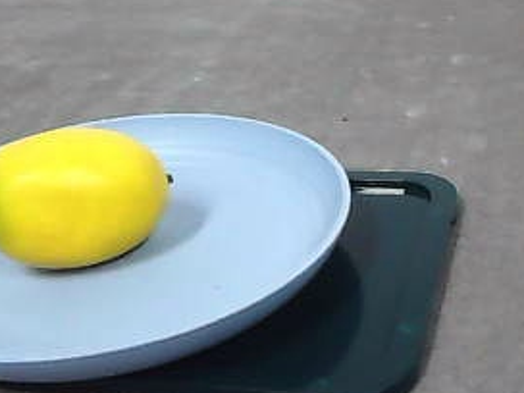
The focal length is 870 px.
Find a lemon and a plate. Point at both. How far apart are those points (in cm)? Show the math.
Lemon: pixel (76, 195), depth ≈ 33.5 cm
Plate: pixel (259, 205), depth ≈ 39.4 cm
Gap in the image plane ≈ 6.2 cm
Depth gap = 39.4 − 33.5 = 5.9 cm
Total distance = √(gap in the image plane² + depth gap²) = √(6.2² + 5.9²) = 8.6 cm
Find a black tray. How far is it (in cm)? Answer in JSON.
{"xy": [340, 351], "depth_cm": 31.7}
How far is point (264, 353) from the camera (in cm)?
31.9
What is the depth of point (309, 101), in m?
0.521
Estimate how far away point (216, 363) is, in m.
0.315
